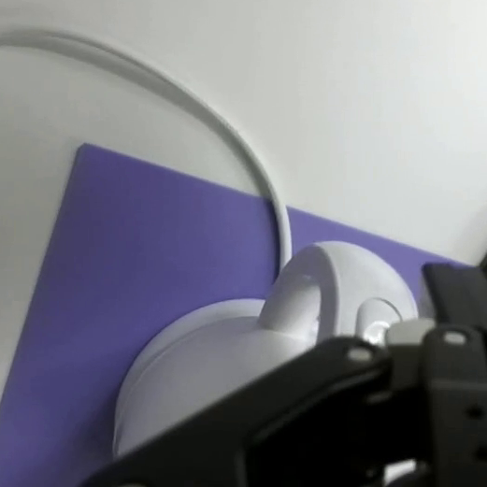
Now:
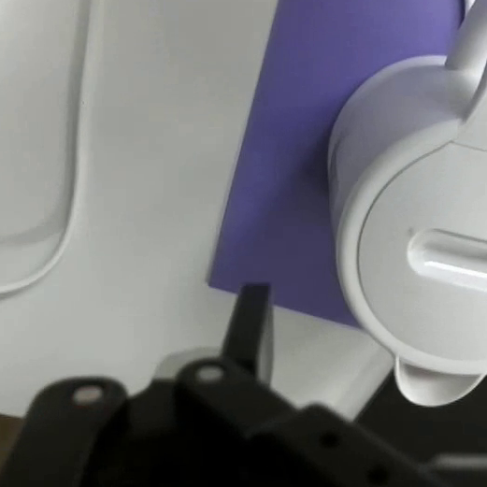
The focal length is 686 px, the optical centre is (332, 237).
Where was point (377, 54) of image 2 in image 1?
[177, 299]
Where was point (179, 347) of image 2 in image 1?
out of view
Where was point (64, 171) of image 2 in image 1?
out of view
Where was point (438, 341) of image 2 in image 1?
out of view
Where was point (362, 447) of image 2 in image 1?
on the gripper
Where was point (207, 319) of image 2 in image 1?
out of view
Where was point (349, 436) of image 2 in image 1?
on the gripper
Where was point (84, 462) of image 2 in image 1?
on the gripper
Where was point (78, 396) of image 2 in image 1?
on the gripper
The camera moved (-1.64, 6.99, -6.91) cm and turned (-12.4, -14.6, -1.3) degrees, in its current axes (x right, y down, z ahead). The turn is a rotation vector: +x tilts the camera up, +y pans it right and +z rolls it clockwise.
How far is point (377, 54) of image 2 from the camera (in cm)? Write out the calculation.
Same point in image 1: (177, 299)
Lens distortion: small
With the camera's turn undone = (177, 299) rotated by (12.4, 14.6, 1.3) degrees = (355, 148)
Shift in y = 148 - 54 = 94 px
Pixels from centre = 148 - 237 = -89 px
Depth = (focal length × move down - pixels from centre × move ahead) / shift = (686 × 6.99 - (-89) × (-6.91)) / 94 = (4795.14 - 614.99) / 94 = 4180.15 / 94 = 44.5 cm
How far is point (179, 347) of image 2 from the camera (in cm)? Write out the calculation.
Same point in image 1: out of view, so can't triangulate
Estimated depth ≈ 52.6 cm
